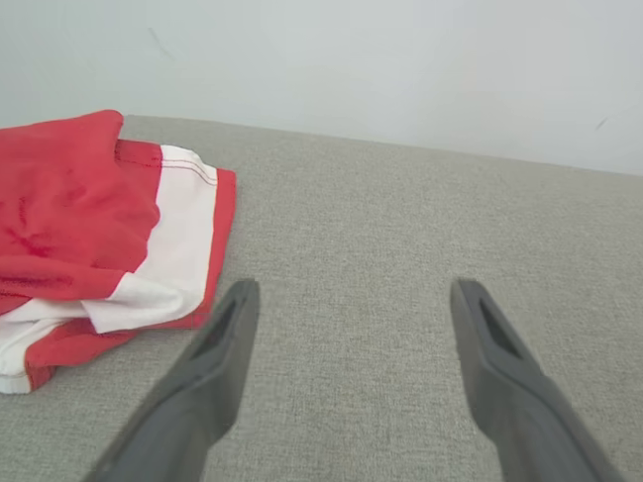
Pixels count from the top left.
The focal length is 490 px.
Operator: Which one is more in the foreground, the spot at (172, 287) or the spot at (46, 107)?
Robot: Out of the spot at (172, 287) and the spot at (46, 107), closest to the camera is the spot at (172, 287).
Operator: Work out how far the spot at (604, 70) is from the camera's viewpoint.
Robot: The depth of the spot at (604, 70) is 56.1 centimetres.
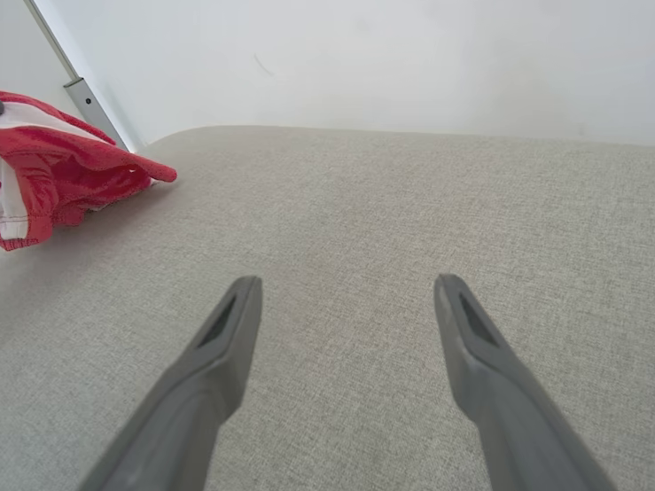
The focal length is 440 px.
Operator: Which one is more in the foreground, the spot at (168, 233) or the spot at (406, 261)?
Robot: Out of the spot at (168, 233) and the spot at (406, 261), closest to the camera is the spot at (406, 261).
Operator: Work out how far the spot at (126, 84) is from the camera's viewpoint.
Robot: The depth of the spot at (126, 84) is 87.5 centimetres.
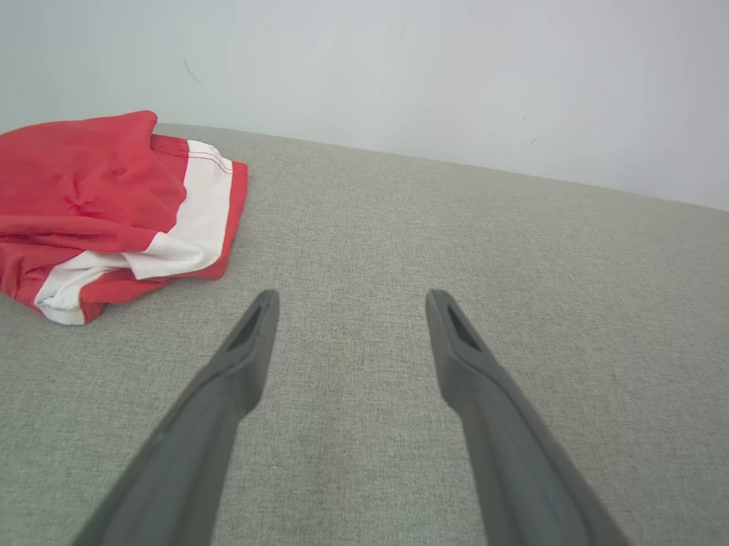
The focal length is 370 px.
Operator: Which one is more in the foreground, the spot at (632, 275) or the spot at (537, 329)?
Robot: Out of the spot at (632, 275) and the spot at (537, 329), closest to the camera is the spot at (537, 329).
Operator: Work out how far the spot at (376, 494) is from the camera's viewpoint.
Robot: The depth of the spot at (376, 494) is 17.9 centimetres.
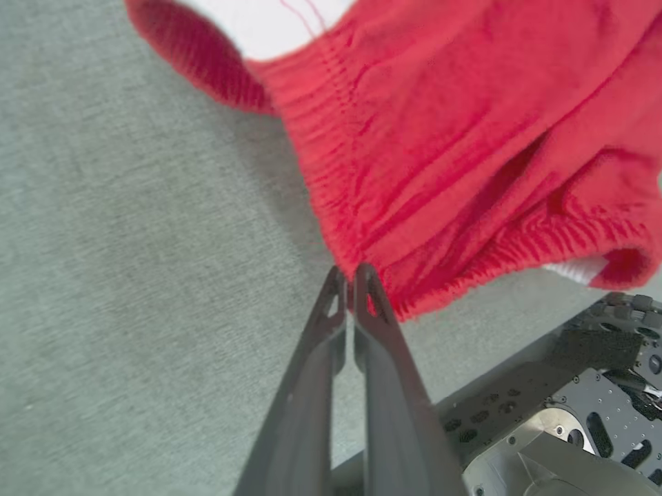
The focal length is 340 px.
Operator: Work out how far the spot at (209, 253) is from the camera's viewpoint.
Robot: The depth of the spot at (209, 253) is 10.5 centimetres.
